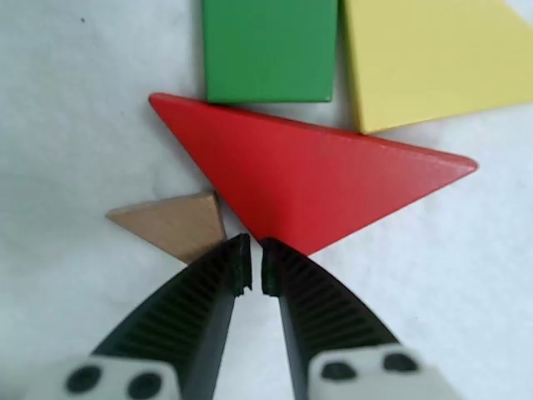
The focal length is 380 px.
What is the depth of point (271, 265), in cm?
11.2
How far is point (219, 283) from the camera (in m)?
0.10
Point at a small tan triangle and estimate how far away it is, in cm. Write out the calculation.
Pixel: (176, 223)
Edges: (161, 200), (170, 255)
Span in pixels = sqrt((170 - 161)**2 + (255 - 200)**2) = 56 px
True span ~ 1.9 cm
Depth = focal length * true span / span in pixels = 380 * 1.9 / 56 = 12.9 cm
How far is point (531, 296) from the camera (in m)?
0.13
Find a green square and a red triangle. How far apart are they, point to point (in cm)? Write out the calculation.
Green square: pixel (271, 50), depth ~ 9.5 cm
Red triangle: pixel (308, 175), depth ~ 10.7 cm
Difference across the image ~ 3.3 cm
Depth difference = 10.7 - 9.5 = 1.2 cm
Distance = sqrt(difference across the image**2 + depth difference**2) = sqrt(3.3**2 + 1.2**2) = 3.5 cm
